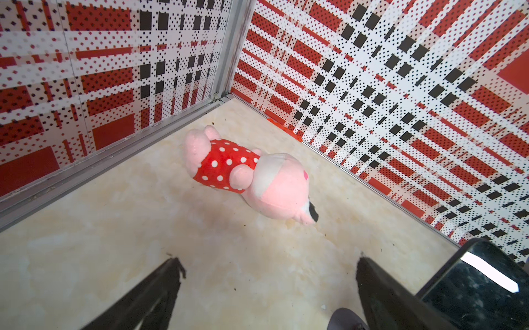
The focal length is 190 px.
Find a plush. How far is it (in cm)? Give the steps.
Position in the image: (246, 174)
Edge pixels: (184, 151), (308, 197)
Apparent size = sqrt((308 - 184)**2 + (197 - 151)**2) = 132 px
Actual size ~ 17.3 cm
Depth = focal length * actual size / apparent size = 190 * 17.3 / 132 = 24.9 cm
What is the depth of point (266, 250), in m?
0.259
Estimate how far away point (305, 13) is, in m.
0.395
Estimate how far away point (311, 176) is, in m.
0.415
